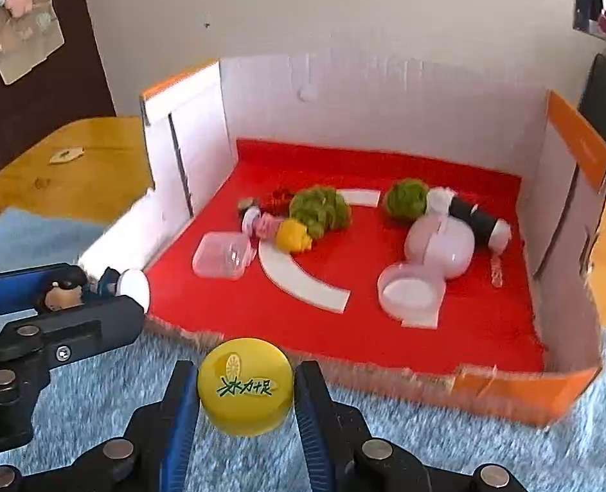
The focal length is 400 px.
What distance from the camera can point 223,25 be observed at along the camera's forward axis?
3.582 ft

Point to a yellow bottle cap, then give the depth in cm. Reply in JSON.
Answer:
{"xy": [245, 396], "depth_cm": 10.0}

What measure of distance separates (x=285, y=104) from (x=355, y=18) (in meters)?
0.915

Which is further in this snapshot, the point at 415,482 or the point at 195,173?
the point at 195,173

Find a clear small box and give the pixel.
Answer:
(222, 256)

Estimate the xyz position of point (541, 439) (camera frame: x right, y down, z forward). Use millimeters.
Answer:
(114, 84, 143)

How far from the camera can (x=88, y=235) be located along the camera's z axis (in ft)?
0.896

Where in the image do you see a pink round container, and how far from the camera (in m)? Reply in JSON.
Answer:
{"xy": [440, 248], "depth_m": 0.212}

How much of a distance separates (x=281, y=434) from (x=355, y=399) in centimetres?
3.6

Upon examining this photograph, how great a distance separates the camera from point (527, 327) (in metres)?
0.189

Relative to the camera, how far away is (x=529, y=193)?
260mm

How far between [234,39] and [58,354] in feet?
4.030

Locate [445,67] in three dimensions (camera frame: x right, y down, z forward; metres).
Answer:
(0.099, -0.120, 0.238)

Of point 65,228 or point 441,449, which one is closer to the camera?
point 441,449

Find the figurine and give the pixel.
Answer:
[64, 297]

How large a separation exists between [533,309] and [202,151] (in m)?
0.244

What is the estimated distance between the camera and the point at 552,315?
0.184m

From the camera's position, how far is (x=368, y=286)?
219 millimetres

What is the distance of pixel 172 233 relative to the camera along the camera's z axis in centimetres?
26.0

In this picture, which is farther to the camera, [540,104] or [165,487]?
[540,104]

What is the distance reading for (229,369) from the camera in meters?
0.105

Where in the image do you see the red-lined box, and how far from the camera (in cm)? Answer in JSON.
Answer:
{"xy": [376, 332], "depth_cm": 19.4}
